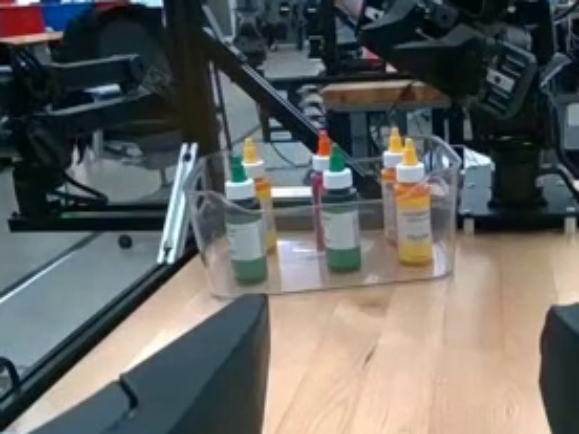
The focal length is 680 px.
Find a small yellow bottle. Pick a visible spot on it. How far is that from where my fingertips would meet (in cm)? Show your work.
Where the fingertips would meet: at (411, 325), depth ≈ 10.9 cm
Small yellow bottle: at (412, 179), depth ≈ 63.8 cm
Ahead = object depth − fingertip depth = 63.8 − 10.9 = 52.9 cm
Right of the fingertips ≈ 5.2 cm
Down from the fingertips ≈ -4.7 cm
Distance = √(ahead² + right² + down²) = √(52.9² + 5.2² + (-4.7)²) = 53.4 cm
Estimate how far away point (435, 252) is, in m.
0.662
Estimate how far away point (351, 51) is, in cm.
232.5
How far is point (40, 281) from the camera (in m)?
2.970
